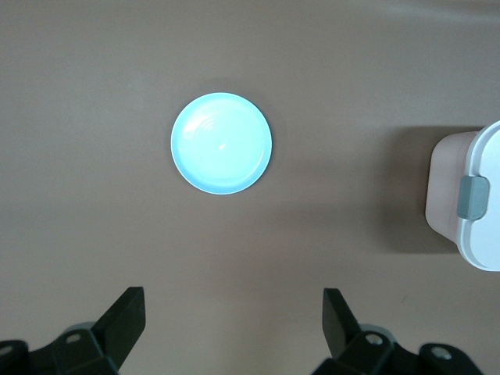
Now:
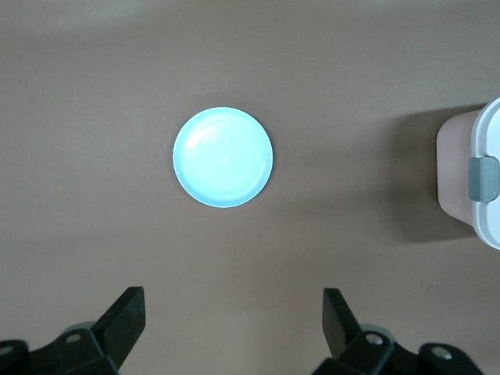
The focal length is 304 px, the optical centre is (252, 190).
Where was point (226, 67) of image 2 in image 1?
[237, 54]
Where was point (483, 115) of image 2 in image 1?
[480, 136]
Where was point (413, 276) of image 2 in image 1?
[391, 285]
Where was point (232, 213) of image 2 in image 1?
[223, 201]
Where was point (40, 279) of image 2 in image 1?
[17, 243]
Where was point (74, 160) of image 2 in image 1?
[68, 126]
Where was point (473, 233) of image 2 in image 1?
[454, 249]
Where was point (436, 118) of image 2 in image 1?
[434, 134]
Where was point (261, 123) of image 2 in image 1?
[264, 114]
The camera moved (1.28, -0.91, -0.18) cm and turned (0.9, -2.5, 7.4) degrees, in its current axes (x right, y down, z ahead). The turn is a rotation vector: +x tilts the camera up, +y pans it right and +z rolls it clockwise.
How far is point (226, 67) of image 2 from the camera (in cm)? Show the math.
Match in image 1: (237, 54)
Lens distortion: small
Corrected for the turn = (237, 54) rotated by (-0.9, 2.5, -7.4) degrees = (233, 62)
Disparity in x = 233 − 226 = 7 px, too small to triangulate
Depth by eye ≈ 55.5 cm
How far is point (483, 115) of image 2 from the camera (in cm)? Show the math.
Match in image 1: (480, 136)
Lens distortion: small
Corrected for the turn = (480, 136) rotated by (-0.9, 2.5, -7.4) degrees = (492, 109)
Disparity in x = 492 − 483 = 9 px, too small to triangulate
Depth by eye ≈ 42.7 cm
